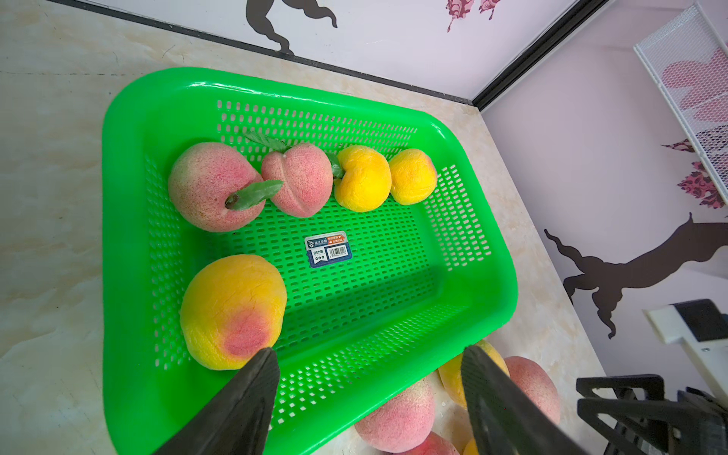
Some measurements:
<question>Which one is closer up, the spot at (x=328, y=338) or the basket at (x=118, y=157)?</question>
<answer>basket at (x=118, y=157)</answer>
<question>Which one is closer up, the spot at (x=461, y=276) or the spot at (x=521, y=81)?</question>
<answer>spot at (x=461, y=276)</answer>
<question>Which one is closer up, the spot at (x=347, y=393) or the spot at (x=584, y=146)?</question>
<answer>spot at (x=347, y=393)</answer>
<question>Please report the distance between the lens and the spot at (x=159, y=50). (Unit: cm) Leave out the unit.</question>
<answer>29.1</answer>
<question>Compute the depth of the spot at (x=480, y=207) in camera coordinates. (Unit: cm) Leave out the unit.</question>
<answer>33.6</answer>
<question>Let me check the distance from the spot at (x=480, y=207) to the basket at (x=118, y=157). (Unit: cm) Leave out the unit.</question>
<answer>35.3</answer>
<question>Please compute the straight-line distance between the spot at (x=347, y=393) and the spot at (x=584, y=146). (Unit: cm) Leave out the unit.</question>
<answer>70.3</answer>
